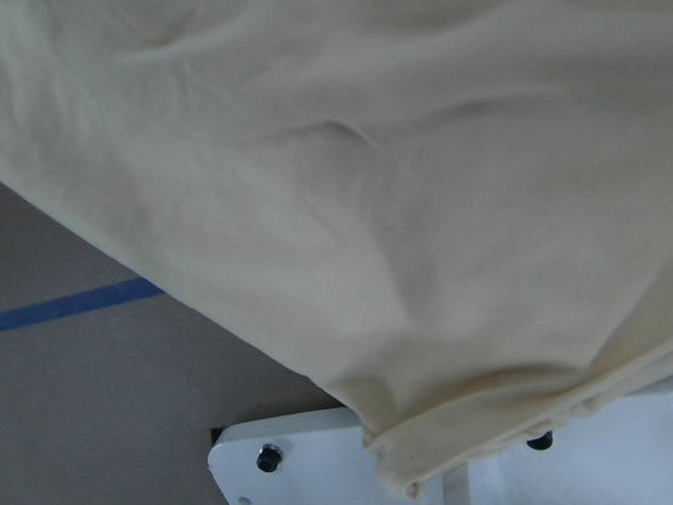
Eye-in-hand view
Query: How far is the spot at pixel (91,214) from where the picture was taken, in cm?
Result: 24.0 centimeters or so.
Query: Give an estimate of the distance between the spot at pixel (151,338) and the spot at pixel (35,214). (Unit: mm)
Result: About 78 millimeters apart.
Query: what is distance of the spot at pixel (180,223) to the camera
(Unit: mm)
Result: Its depth is about 231 millimeters.
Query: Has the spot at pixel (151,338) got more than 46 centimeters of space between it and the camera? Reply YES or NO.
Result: NO
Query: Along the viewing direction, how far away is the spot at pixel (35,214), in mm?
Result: Depth: 256 millimeters.
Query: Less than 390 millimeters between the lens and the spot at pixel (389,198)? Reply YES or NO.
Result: YES
